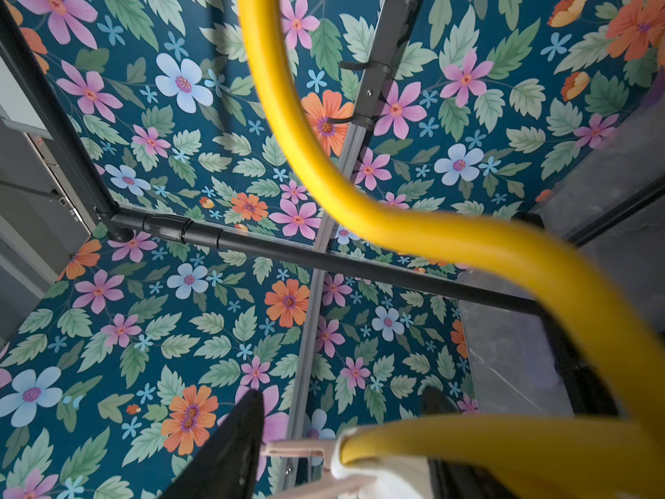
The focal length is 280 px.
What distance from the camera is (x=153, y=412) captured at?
0.52m

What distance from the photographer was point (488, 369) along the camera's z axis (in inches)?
23.44

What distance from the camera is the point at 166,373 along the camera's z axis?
554mm

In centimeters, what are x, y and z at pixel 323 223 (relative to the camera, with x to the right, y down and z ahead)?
(-1.8, -5.6, 64.1)

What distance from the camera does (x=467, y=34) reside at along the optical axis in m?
0.35

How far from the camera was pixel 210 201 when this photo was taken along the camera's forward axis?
648mm

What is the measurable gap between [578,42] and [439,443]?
19.51 inches

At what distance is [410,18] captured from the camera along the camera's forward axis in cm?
34.8

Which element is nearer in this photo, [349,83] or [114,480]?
[349,83]

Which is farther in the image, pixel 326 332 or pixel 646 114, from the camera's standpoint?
pixel 326 332

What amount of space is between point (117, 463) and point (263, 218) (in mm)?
487

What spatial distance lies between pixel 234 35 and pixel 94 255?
1.836 feet

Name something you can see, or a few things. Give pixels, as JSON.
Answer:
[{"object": "yellow hanger", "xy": [441, 242]}]

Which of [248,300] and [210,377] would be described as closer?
[210,377]

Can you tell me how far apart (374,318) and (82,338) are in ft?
2.04

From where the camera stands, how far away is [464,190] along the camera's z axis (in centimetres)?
55.0

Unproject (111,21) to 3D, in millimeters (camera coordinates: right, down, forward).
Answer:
(-310, -297, 387)

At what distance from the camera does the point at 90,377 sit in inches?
20.53
